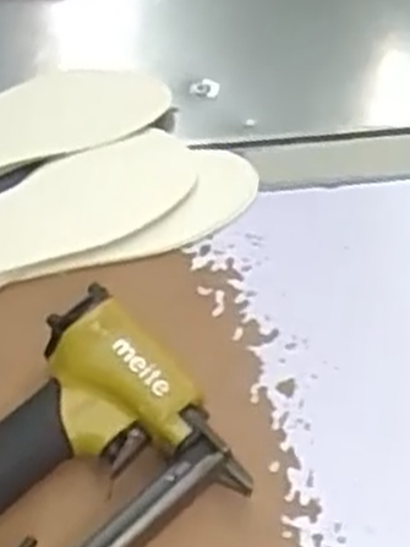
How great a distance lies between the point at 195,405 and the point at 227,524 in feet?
0.211

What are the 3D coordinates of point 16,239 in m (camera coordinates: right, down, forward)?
(-0.121, -0.022, 0.622)

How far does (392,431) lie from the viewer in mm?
562

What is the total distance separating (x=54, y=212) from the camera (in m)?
0.633

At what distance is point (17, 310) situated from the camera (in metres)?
0.586

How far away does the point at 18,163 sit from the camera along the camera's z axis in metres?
0.656

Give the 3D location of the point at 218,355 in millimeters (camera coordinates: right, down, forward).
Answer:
(8, 48, 588)

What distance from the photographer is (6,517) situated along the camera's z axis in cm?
51.4

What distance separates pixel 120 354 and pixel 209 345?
0.240 ft

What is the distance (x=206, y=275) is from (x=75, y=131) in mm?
141

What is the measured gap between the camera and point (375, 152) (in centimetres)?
67.6

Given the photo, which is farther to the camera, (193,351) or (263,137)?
(263,137)

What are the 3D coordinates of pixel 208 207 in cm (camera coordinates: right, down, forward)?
(0.2, -4.4, 64.5)

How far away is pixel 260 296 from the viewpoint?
2.004ft

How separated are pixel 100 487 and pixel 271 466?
0.095 m

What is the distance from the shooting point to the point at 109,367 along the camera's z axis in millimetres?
538

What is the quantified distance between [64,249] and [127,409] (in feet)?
0.450

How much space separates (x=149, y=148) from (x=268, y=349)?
17.2 cm

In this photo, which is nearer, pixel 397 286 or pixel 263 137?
pixel 397 286

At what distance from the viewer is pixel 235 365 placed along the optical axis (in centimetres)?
58.5
